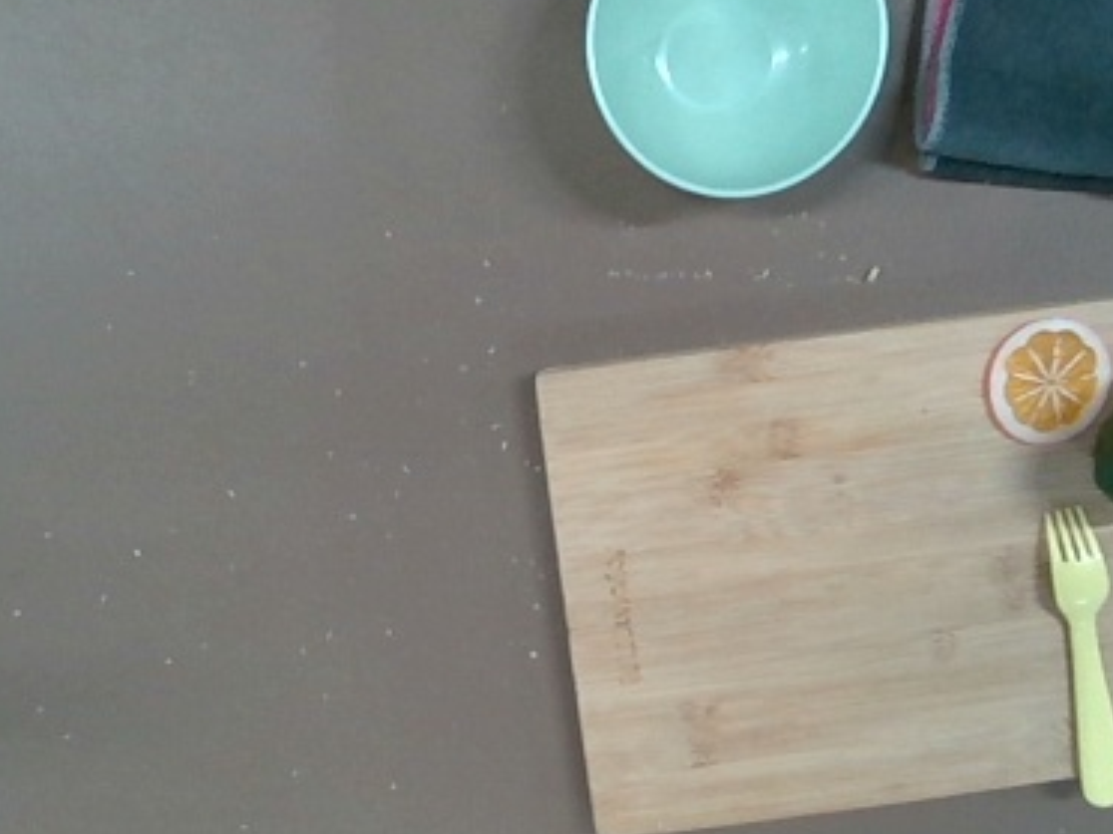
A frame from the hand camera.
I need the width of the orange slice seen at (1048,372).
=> My estimate is 5.5 cm.
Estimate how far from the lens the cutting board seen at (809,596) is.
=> 55.1 cm.
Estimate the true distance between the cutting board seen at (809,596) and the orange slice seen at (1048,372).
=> My estimate is 15.0 cm.
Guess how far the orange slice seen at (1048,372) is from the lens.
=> Approximately 52.5 cm.
